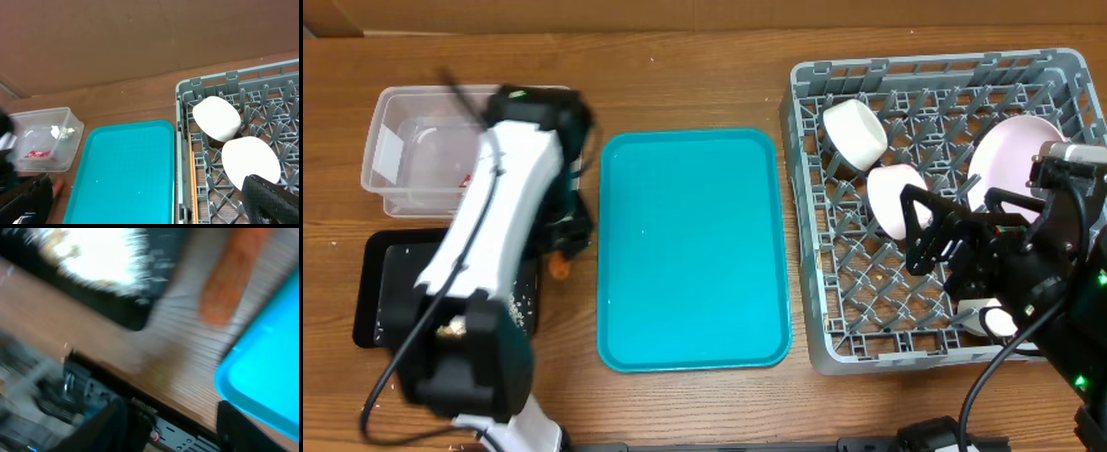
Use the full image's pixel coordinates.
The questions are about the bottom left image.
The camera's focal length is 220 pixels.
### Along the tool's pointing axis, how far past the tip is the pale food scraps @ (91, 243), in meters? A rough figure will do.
Close to 0.17 m.

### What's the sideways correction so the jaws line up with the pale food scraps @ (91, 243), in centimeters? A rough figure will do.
That's 8 cm left.

